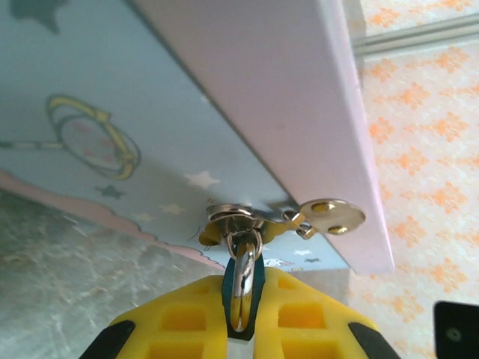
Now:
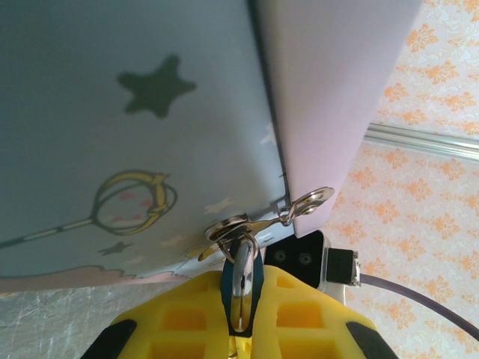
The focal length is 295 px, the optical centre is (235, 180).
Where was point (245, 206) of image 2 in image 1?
moved
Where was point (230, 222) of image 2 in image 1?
moved
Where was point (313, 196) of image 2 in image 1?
moved
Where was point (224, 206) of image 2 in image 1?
moved
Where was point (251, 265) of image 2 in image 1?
moved
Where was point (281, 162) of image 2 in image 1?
moved
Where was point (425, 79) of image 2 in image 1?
out of view
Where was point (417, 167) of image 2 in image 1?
out of view
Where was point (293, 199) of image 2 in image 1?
moved
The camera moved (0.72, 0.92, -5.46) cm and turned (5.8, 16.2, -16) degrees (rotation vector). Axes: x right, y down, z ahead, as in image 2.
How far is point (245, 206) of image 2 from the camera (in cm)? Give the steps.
Match in image 1: it moved, so can't triangulate
Depth by eye ≈ 7.7 cm
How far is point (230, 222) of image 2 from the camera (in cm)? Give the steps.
Match in image 1: it moved, so can't triangulate
Depth by eye ≈ 7.8 cm
